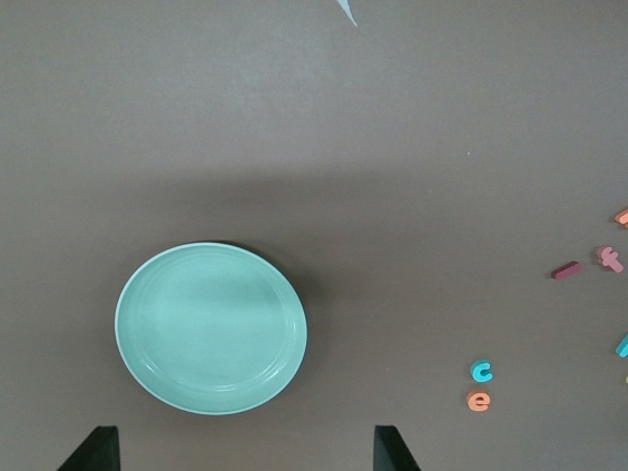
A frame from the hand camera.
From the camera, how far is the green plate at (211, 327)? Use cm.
about 46.8 centimetres
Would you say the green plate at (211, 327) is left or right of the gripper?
left
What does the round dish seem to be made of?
Smooth plastic or glazed ceramic
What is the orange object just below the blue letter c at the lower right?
A letter e
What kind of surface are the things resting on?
They are resting on a plain, flat grey-brown surface.
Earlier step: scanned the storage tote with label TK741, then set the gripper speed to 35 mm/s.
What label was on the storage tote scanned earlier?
TK741
